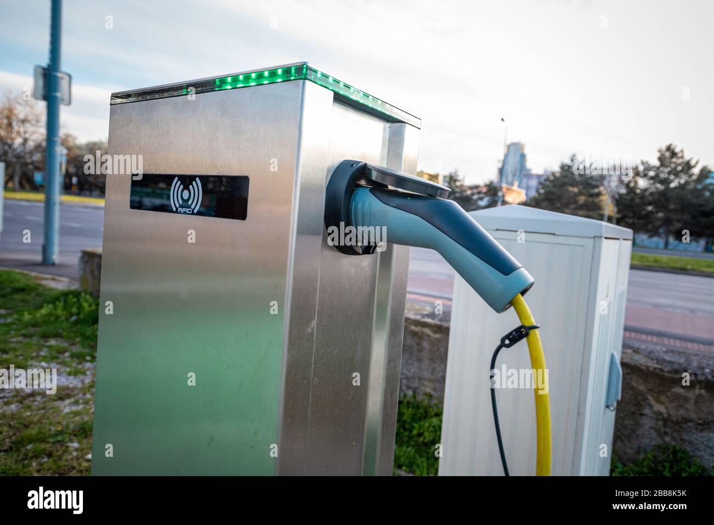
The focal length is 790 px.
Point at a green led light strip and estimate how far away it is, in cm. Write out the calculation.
Pixel: (273, 78)
Edge pixels: (112, 94), (420, 121)
Span in the image = sqrt((420 - 112)^2 + (121 - 94)^2) = 309 px
True span: about 39.2 cm
Distance = focal length * true span / span in the image = 790 * 39.2 / 309 = 100.2 cm
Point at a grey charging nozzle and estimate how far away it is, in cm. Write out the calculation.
Pixel: (423, 228)
Edge pixels: (332, 176), (530, 286)
Span in the image = sqrt((530 - 332)^2 + (286 - 176)^2) = 227 px
True span: about 27.8 cm
Distance = focal length * true span / span in the image = 790 * 27.8 / 227 = 96.7 cm
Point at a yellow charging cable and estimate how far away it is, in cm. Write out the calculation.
Pixel: (539, 396)
Edge pixels: (519, 294), (549, 475)
Span in the image = sqrt((549 - 519)^2 + (475 - 294)^2) = 183 px
True span: about 23.5 cm
Distance = focal length * true span / span in the image = 790 * 23.5 / 183 = 101.4 cm
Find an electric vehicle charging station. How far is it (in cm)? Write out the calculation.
Pixel: (263, 277)
Edge pixels: (202, 474), (328, 77)
Span in the image = sqrt((328 - 202)^2 + (474 - 77)^2) = 417 px
True span: about 53.3 cm
Distance = focal length * true span / span in the image = 790 * 53.3 / 417 = 101.0 cm
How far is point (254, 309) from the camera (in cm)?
96.3
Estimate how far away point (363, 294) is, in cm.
109.9
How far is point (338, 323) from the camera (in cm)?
104.3
